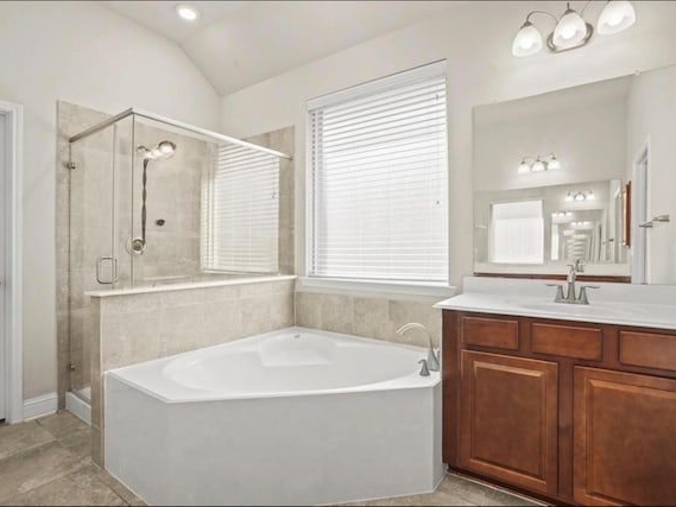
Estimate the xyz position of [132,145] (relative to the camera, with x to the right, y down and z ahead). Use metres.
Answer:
(-1.26, -0.67, 2.46)

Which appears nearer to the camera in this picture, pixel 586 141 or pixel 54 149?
pixel 586 141

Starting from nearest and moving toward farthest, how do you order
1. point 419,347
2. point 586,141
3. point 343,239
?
point 586,141, point 419,347, point 343,239

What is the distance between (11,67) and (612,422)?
3817mm

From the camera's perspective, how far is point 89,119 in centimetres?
291

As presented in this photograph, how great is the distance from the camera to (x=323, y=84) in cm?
308

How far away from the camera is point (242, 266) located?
9.88 feet

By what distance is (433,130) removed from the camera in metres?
2.63

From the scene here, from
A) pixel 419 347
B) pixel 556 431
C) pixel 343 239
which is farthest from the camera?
pixel 343 239

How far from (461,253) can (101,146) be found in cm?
242

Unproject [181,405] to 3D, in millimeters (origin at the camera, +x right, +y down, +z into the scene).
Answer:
(-658, 639, 1670)

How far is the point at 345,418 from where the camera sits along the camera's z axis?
68.9 inches

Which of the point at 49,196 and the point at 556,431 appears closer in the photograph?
the point at 556,431

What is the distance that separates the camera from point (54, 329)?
2762 millimetres

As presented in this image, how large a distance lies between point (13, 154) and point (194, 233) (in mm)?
1180

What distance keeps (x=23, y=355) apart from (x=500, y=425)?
2.92m

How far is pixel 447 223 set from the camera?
2556 millimetres

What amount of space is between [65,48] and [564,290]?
11.8 ft

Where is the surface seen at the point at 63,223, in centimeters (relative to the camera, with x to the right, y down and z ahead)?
(-191, -21, 278)

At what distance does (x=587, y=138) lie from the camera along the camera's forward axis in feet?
6.77

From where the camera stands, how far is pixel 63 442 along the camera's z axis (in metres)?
2.32

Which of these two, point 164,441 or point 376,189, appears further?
point 376,189

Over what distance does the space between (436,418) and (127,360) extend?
5.37ft
